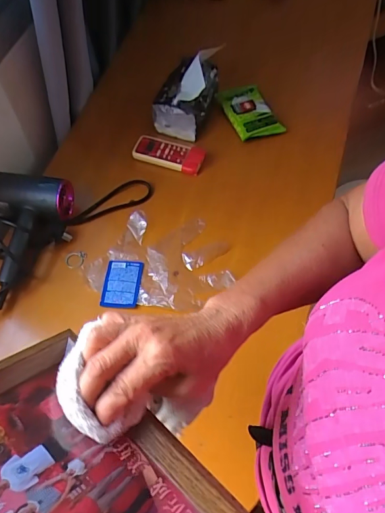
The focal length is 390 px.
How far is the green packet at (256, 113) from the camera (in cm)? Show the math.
Endpoints: (218, 95), (285, 132)
Real span ≈ 15.1 cm
Apparent span = sqrt((285 - 218)^2 + (132 - 95)^2) = 77 px
Depth = focal length * real span / apparent span = 390 * 15.1 / 77 = 76.5 cm
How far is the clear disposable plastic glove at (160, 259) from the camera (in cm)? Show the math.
Endpoints: (86, 260), (233, 283)
Real span ≈ 25.5 cm
Apparent span = sqrt((233 - 86)^2 + (283 - 260)^2) = 149 px
Depth = focal length * real span / apparent span = 390 * 25.5 / 149 = 66.7 cm
